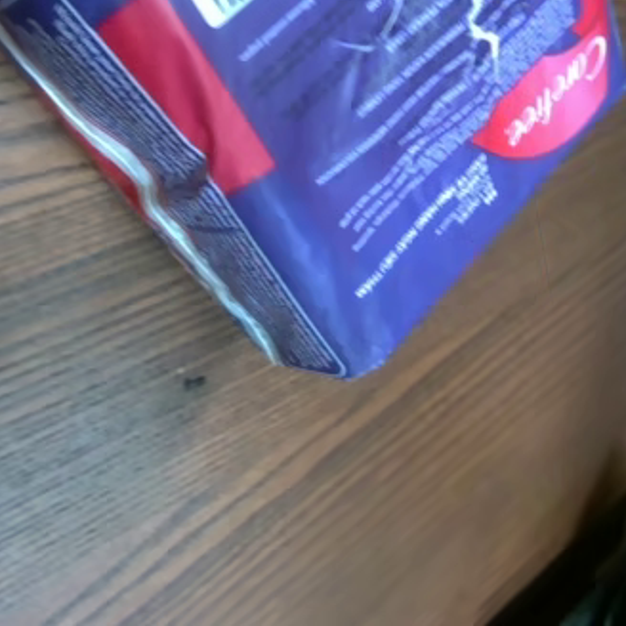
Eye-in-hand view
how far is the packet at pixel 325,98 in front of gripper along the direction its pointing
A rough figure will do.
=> About 5 cm along the axis.
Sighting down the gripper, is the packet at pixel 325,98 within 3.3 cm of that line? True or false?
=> False.
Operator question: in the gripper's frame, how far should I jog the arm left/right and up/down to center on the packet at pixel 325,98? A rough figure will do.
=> It's 1 cm to the right and 5 cm up.
